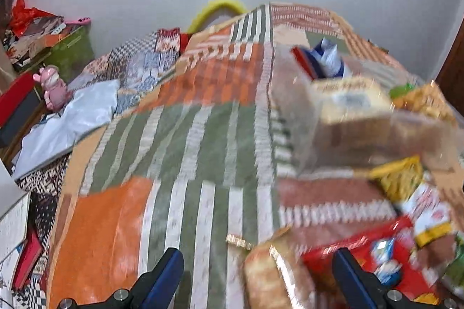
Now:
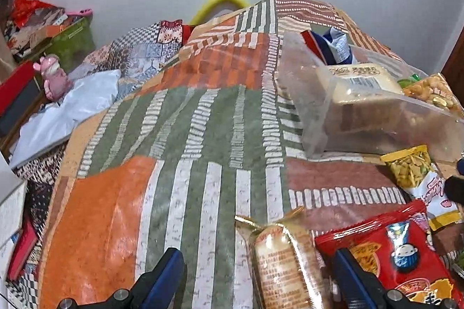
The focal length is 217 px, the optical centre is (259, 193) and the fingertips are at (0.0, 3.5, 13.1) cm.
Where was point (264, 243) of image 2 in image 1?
[253, 263]
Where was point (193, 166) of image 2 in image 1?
[188, 186]
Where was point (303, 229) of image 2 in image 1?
[291, 247]
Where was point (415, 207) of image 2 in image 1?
[401, 223]
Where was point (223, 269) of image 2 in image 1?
[216, 285]
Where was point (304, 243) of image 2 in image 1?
[290, 261]
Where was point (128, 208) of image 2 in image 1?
[128, 228]
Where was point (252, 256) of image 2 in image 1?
[242, 274]
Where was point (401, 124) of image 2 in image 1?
[391, 137]
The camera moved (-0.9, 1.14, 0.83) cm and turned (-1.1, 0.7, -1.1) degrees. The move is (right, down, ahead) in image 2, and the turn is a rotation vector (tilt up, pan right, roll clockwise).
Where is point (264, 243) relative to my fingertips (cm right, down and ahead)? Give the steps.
Match in image 1: (253, 263)
Lens distortion: small
With the camera's turn undone = (253, 263) rotated by (1.1, -0.7, 1.1) degrees = (249, 258)
Parallax in x = 249 - 264 = -15 px
Pixels from centre = 249 - 259 = -10 px
Depth = (focal length · move right - pixels from centre · move ahead) / parallax = (217 · (-0.9) - (-10) · 0.83) / (-15) = (-195.3 - (-8.3)) / (-15) = -187 / (-15) = 12.5 cm
Right of the camera = (x - centre x) · depth / focal length = (264 - 259) · 12.5 / 217 = 0.3 cm
Down from the camera = (y - centre y) · depth / focal length = (243 - 193) · 12.5 / 217 = 2.9 cm
Offset = (right, down, depth) - fingertips = (0.3, 2.9, 12.5) - (0.0, 3.5, 13.1) = (0.3, -0.6, -0.6) cm
Would closing now pinch that exact spot? yes
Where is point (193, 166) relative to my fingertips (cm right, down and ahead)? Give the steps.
Match in image 1: (188, 186)
Lens distortion: too large to triangulate
Depth ≈ 16.4 cm
Right of the camera = (x - centre x) · depth / focal length = (193 - 259) · 16.4 / 217 = -5.0 cm
Down from the camera = (y - centre y) · depth / focal length = (166 - 193) · 16.4 / 217 = -2.0 cm
Offset = (right, down, depth) - fingertips = (-5.0, -2.0, 16.4) - (0.0, 3.5, 13.1) = (-5.0, -5.5, 3.3) cm
Would closing now pinch that exact spot? no
